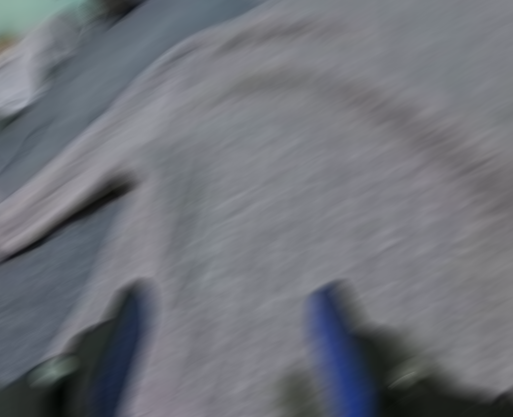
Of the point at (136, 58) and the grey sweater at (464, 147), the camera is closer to the grey sweater at (464, 147).
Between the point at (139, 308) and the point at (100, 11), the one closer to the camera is the point at (139, 308).
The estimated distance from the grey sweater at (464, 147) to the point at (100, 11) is 112 cm.
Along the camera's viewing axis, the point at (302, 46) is 30 cm out.
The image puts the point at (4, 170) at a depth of 73 cm.
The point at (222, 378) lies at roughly 17 cm from the camera.
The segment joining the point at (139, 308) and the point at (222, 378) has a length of 8 cm.
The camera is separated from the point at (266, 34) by 35 cm.
